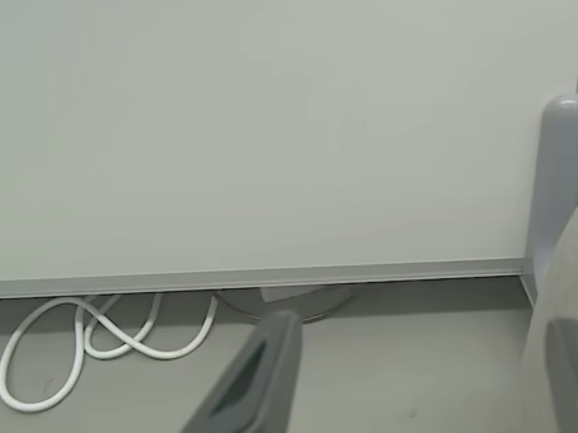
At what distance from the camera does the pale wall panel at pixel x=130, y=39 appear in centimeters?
50.3 cm
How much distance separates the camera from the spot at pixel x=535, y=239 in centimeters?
55.3 cm
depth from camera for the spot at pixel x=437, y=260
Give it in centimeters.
58.1 cm
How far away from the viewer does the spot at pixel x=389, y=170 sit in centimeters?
53.7 cm
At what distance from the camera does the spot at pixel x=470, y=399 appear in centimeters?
53.1 cm
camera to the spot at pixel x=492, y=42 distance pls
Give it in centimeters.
47.4 cm
